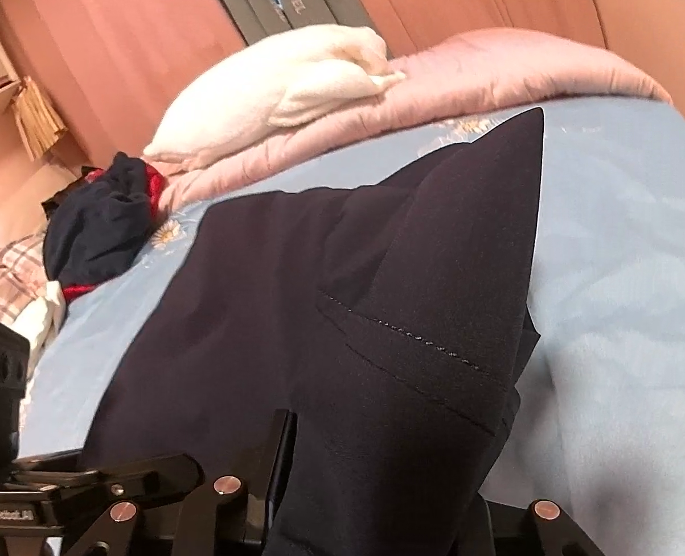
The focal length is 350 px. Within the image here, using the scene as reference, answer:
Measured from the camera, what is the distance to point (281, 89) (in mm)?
451

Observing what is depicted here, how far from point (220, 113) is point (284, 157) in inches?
5.30

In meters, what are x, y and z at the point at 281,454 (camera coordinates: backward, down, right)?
(-0.085, 0.047, -0.017)

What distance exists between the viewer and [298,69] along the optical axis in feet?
1.442

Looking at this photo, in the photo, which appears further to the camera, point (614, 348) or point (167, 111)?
point (167, 111)

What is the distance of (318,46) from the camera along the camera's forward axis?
42.8 cm

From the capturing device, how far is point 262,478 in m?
0.076

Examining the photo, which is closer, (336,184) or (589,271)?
(589,271)

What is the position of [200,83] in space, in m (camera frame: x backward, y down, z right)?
(-0.522, -0.355, -0.244)

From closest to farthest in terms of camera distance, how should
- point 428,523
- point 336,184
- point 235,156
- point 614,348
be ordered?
1. point 428,523
2. point 614,348
3. point 336,184
4. point 235,156

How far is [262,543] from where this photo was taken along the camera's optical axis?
5.8 centimetres

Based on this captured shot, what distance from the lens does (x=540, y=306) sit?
0.159 m

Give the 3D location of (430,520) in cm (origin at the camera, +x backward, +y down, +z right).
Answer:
(-5.9, 4.9, 1.9)

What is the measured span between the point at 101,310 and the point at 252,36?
3.066 feet

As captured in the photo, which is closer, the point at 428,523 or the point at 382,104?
the point at 428,523

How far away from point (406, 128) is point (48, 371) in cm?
66.5

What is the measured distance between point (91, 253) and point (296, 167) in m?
0.404

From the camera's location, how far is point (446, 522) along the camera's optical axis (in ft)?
0.190

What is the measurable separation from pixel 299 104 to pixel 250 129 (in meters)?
0.088

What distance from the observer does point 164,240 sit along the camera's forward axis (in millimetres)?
542

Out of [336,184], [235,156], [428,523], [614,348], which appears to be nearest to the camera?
[428,523]

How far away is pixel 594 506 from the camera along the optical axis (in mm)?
83
